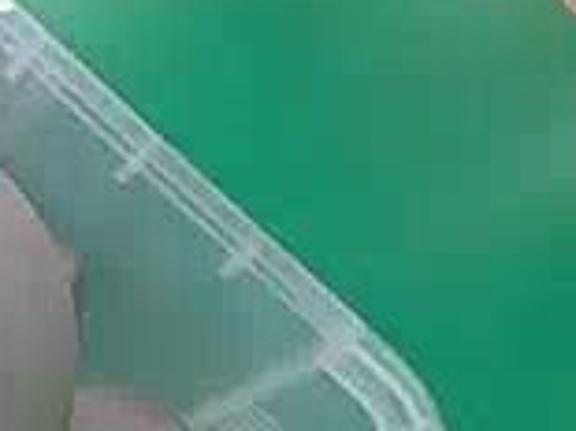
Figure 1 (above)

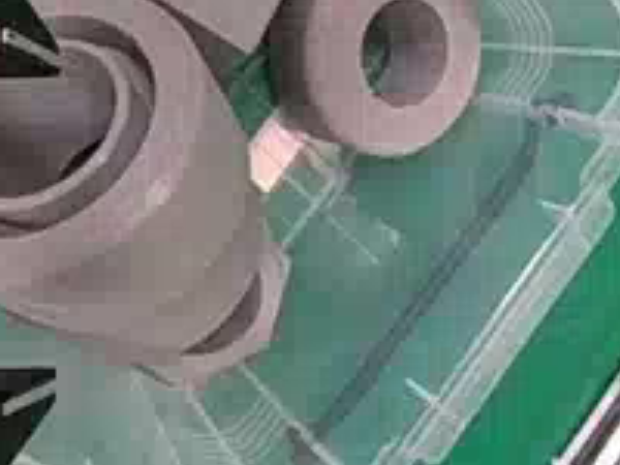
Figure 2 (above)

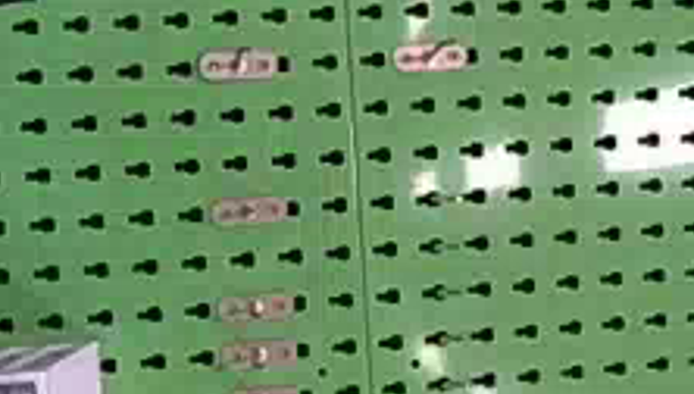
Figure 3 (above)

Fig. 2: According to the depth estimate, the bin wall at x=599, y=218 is 27.5 centimetres from the camera.
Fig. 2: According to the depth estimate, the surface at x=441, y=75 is 32.1 centimetres from the camera.
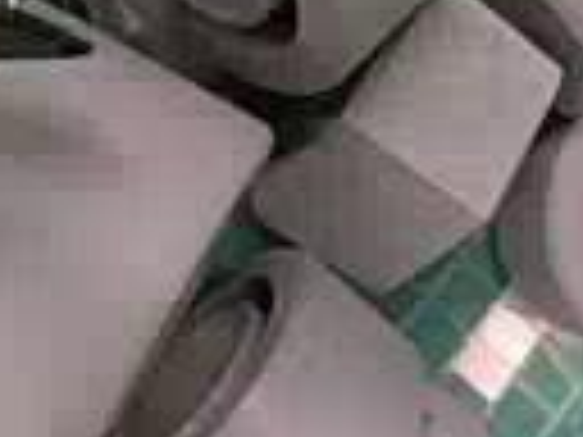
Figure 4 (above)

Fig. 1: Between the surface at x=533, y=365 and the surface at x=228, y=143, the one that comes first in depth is the surface at x=228, y=143.
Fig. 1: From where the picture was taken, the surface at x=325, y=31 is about 65.8 centimetres away.
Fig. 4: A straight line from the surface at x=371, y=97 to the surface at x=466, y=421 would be 13.1 centimetres long.
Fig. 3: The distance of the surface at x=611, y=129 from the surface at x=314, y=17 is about 34.4 centimetres.
